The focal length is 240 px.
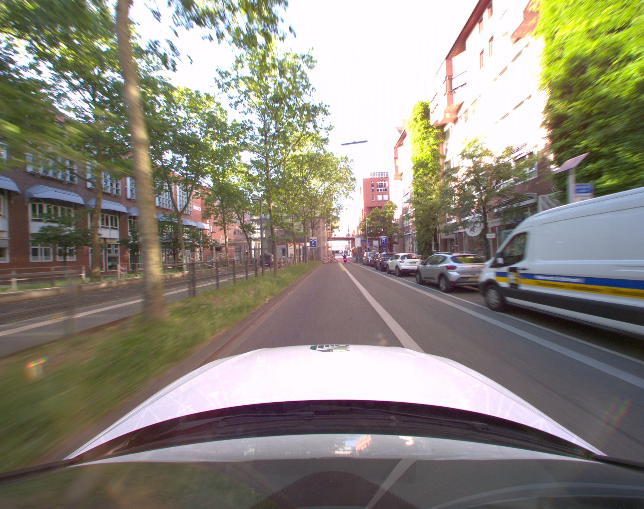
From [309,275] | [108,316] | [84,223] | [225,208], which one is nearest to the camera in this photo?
[108,316]

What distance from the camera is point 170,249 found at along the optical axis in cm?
4379

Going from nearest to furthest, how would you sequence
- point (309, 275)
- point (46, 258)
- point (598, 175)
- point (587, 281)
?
point (587, 281) < point (598, 175) < point (309, 275) < point (46, 258)

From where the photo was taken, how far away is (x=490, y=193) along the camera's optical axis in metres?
14.8

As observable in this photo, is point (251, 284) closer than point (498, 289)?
No

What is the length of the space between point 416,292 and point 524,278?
176 inches

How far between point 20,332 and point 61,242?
32119 mm

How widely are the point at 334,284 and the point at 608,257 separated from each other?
379 inches

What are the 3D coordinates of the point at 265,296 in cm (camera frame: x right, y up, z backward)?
(-204, -141, -800)

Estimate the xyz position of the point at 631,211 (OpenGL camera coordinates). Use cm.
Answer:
(430, 58, -339)

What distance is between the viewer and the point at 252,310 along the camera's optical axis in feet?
20.5

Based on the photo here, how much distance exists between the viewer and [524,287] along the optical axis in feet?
17.4

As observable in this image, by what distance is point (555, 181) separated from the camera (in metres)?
11.4

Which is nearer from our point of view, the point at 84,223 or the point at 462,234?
the point at 462,234

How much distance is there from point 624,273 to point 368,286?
836cm

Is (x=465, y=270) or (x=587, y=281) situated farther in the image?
(x=465, y=270)

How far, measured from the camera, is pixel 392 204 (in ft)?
142

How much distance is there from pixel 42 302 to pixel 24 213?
22.9m

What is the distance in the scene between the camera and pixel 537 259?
16.3ft

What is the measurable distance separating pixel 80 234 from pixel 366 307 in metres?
28.8

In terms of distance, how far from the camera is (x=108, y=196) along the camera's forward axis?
3154 cm

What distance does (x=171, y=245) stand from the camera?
3765 centimetres

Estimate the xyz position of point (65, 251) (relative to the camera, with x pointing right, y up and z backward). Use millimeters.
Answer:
(-24837, 165, -22953)
